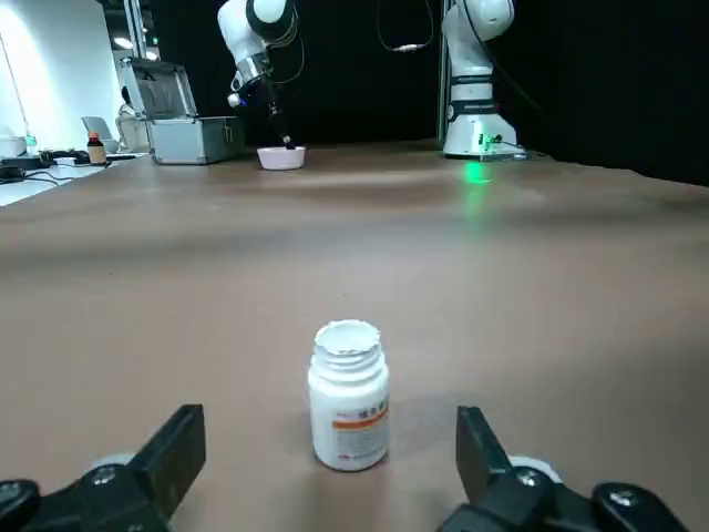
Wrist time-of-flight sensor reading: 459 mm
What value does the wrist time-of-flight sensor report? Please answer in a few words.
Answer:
459 mm
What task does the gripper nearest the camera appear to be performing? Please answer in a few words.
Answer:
Preparing to grasp a bottle
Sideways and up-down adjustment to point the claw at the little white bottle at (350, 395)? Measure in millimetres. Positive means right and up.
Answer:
6, 2
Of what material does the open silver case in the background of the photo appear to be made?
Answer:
The case appears to be made of metal.
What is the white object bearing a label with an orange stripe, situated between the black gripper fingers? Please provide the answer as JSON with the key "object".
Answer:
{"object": "bottle"}
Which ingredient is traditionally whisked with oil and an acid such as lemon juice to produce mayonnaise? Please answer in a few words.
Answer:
Egg yolk
